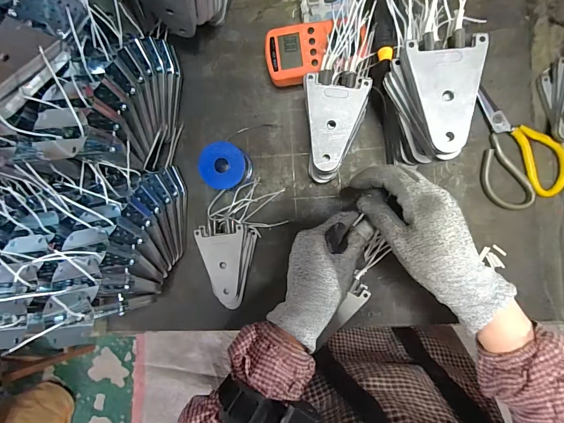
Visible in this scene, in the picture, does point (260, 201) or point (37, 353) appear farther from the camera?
point (37, 353)

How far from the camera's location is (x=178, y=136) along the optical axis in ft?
1.698

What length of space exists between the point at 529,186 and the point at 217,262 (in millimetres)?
437

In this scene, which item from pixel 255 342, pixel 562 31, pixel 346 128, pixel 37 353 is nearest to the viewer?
pixel 255 342

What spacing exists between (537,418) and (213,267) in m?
0.368

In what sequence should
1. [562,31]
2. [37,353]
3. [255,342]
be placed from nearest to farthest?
[255,342], [562,31], [37,353]

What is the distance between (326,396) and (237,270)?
19.5 cm

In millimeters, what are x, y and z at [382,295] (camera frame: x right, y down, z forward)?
(146, 123, 507)

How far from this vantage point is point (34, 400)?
124.9cm

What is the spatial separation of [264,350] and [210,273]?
0.557ft

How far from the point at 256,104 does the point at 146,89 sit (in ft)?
0.525

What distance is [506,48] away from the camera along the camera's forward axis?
18.62 inches

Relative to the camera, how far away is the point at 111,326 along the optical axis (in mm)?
544

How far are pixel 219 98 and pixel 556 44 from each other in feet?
1.545

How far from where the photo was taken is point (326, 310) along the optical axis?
0.337 m

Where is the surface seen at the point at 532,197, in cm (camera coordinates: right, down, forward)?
(34.1, -1.9, 47.2)

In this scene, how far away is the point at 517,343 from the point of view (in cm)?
27.9

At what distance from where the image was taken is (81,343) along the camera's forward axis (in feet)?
4.229

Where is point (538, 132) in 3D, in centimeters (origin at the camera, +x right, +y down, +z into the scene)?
(35.3, -11.0, 47.8)

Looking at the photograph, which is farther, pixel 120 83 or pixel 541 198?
pixel 541 198

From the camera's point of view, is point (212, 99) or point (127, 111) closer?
point (127, 111)

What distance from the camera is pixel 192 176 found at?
54.2 cm

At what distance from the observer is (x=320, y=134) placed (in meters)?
0.375
